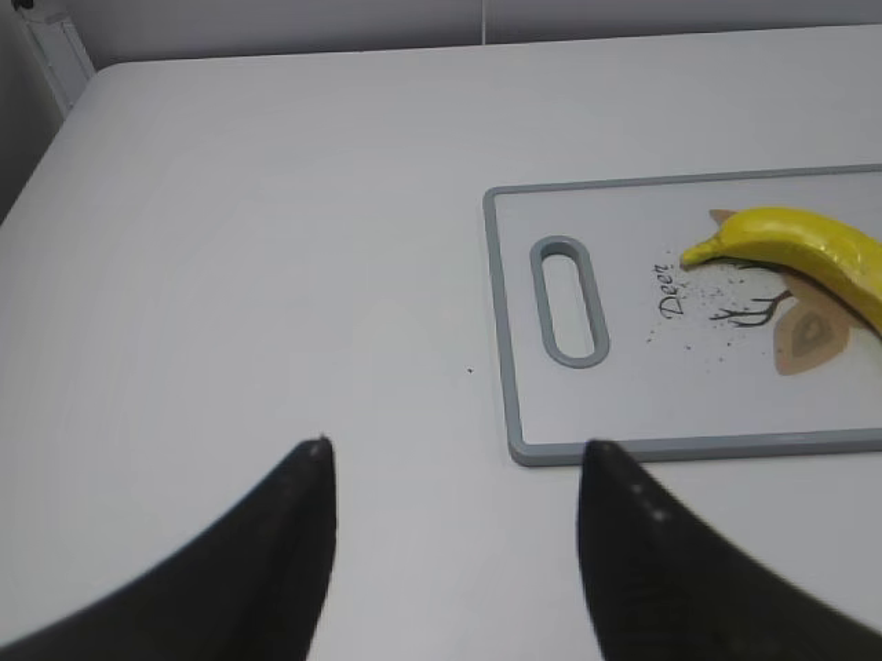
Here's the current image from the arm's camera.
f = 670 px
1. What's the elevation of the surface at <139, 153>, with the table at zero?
0 mm
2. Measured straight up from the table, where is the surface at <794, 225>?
35 mm
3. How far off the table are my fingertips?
221 mm
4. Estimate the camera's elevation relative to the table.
334 mm
